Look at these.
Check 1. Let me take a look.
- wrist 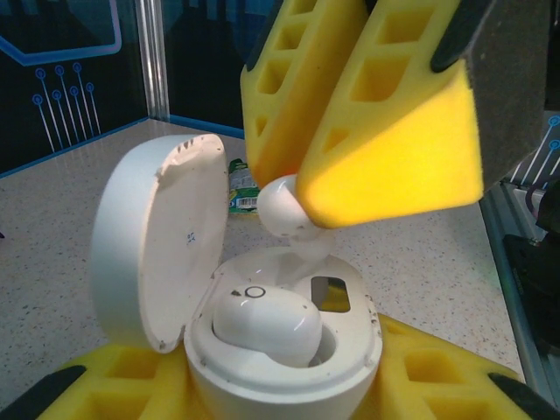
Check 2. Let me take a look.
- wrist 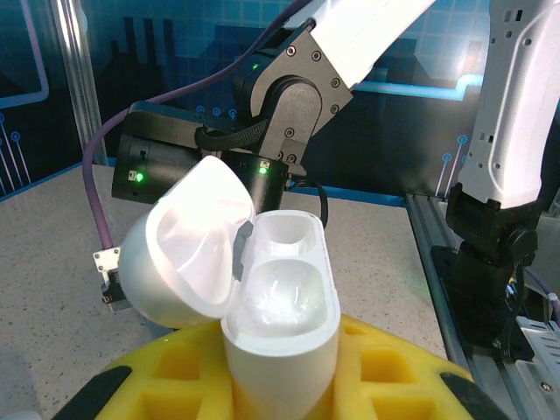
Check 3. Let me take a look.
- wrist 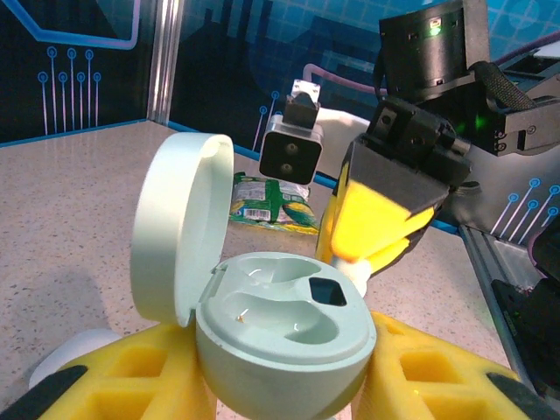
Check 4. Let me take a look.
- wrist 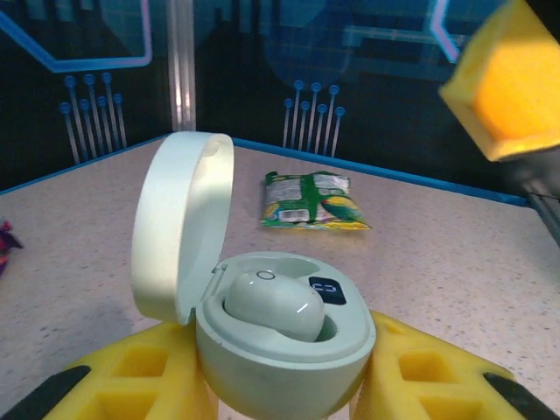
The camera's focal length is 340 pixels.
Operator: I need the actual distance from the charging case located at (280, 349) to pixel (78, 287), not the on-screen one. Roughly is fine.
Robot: 32cm.
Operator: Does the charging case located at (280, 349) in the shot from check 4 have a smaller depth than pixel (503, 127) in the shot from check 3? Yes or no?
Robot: Yes.
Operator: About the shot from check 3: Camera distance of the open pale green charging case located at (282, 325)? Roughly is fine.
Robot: 7cm.
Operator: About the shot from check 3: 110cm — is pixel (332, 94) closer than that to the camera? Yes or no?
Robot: Yes.
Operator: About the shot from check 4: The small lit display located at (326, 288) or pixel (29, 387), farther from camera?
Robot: Pixel (29, 387).
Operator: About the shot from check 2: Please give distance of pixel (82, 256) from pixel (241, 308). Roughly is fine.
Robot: 48cm.
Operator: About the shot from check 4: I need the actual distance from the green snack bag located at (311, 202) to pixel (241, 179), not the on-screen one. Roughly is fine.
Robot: 16cm.
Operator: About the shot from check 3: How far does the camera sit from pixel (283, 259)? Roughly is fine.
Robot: 10cm.
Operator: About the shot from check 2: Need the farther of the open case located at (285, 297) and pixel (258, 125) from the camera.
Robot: Pixel (258, 125).
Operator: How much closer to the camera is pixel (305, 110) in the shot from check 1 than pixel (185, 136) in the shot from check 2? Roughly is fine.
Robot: 14cm.
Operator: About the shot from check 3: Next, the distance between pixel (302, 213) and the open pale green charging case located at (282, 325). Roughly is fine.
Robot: 42cm.
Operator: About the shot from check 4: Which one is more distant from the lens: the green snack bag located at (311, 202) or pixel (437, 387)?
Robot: The green snack bag located at (311, 202).
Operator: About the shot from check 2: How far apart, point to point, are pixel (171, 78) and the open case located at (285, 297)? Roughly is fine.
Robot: 75cm.
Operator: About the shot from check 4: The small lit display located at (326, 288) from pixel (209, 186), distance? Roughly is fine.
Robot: 4cm.
